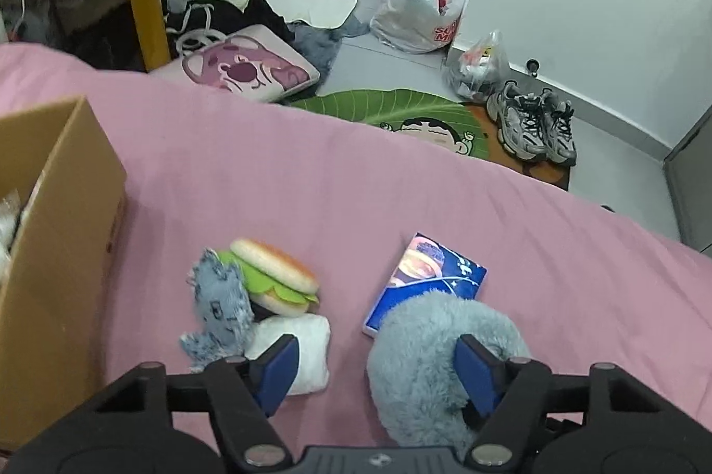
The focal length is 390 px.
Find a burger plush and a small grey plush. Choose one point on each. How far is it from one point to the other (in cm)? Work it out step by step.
Burger plush: at (279, 284), depth ≈ 18.7 cm
Small grey plush: at (419, 394), depth ≈ 13.9 cm
Gap in the image plane ≈ 7.4 cm
Depth gap = 18.7 − 13.9 = 4.8 cm
Distance = √(gap in the image plane² + depth gap²) = √(7.4² + 4.8²) = 8.8 cm
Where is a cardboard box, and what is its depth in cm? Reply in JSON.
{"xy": [71, 256], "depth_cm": 15.3}
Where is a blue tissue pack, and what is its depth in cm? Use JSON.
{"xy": [427, 265], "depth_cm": 22.7}
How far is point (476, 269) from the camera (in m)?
0.231
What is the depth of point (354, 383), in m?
0.203
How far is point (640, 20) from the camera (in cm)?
77.9
